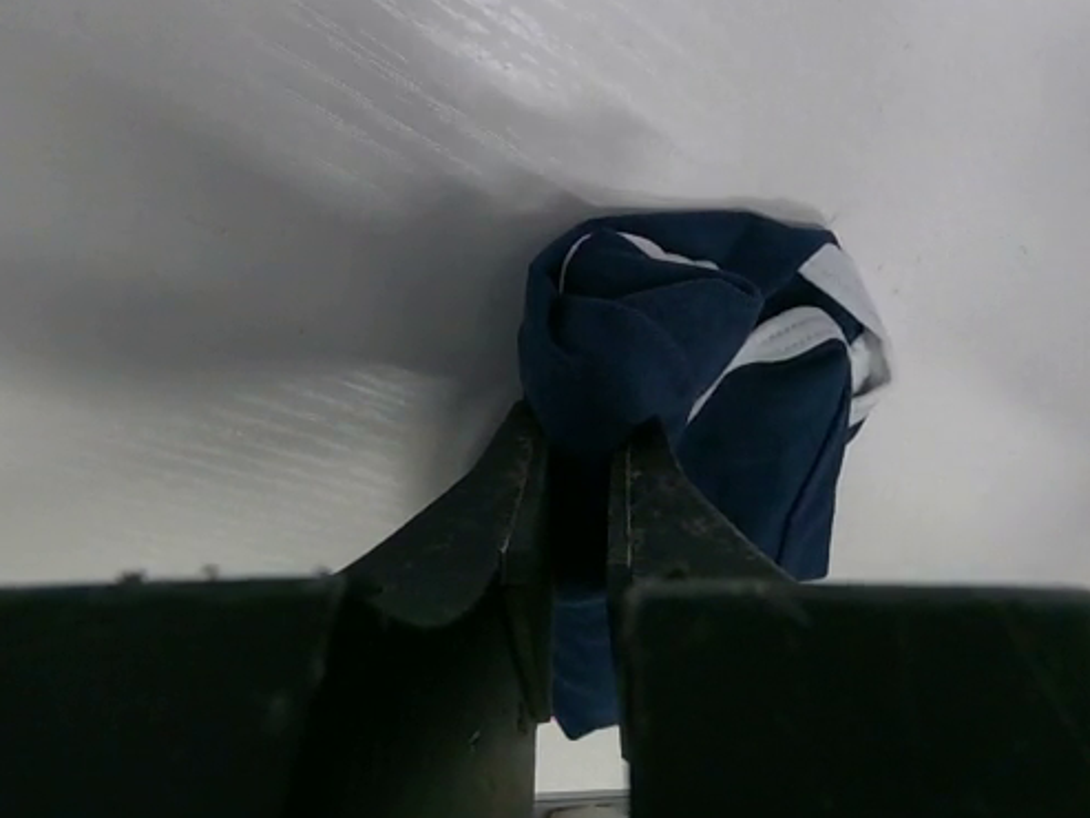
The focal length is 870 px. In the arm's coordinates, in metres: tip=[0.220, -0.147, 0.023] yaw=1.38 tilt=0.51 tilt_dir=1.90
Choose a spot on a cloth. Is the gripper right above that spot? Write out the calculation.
Cloth: pixel (728, 328)
Spot straight below the gripper: (550, 365)
Error right in the picture ≈ 0.022 m
Error up in the picture ≈ 0.018 m
Picture right, in the arm's axes = (cos(yaw), sin(yaw)) = (cos(1.38), sin(1.38)) = (0.190, 0.982)
Picture up, in the arm's axes = (-sin(yaw), cos(yaw)) = (-0.982, 0.190)
Move = error right × picture right + error up × picture up = 0.022 × (0.190, 0.982) + 0.018 × (-0.982, 0.190) = (-0.013, 0.025) m
Goal = tip + move = (0.220, -0.147) + (-0.013, 0.025) = (0.207, -0.122) m
Distance to move = √((-0.013)² + 0.025²) = 0.028 m
Lined up (within 0.02 m)? 0.028 ≥ 0.02, so no
